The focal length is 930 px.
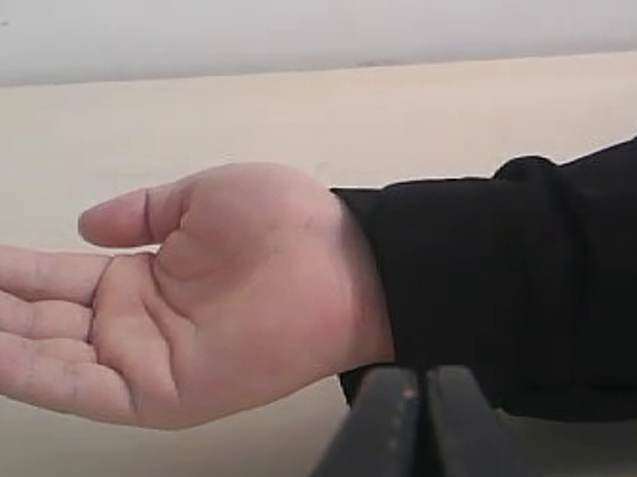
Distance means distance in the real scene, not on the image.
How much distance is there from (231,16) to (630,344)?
45.8 centimetres

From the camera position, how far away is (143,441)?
1.283 ft

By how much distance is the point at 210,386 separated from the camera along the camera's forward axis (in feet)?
0.929

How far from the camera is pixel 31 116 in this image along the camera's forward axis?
63.5cm

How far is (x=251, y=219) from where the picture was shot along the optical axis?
0.284m

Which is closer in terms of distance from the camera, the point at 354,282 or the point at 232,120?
the point at 354,282

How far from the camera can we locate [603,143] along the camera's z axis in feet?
1.941

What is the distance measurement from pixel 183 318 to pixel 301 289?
1.50 inches

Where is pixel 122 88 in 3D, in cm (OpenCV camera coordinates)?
(-13.7, -10.6, 67.1)

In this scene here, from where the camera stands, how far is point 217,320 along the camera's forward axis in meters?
0.286

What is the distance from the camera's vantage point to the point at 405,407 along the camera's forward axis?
0.104 metres

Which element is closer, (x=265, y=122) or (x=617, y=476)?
(x=617, y=476)

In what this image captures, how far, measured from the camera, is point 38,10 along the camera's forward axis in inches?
26.14

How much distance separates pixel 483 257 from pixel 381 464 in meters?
0.201

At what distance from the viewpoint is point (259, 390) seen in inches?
11.24

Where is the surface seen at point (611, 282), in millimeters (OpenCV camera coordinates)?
(91, 14, 288)

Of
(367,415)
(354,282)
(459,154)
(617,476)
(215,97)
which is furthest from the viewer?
(215,97)

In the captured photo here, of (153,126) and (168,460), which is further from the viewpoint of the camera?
(153,126)

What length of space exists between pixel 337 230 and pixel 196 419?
0.228 feet

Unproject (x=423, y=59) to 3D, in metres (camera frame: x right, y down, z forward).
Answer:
(0.080, -0.138, 0.710)

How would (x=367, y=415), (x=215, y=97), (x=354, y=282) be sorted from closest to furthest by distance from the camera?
(x=367, y=415)
(x=354, y=282)
(x=215, y=97)

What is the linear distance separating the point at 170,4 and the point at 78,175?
0.165 meters

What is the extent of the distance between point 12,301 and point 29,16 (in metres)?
0.413
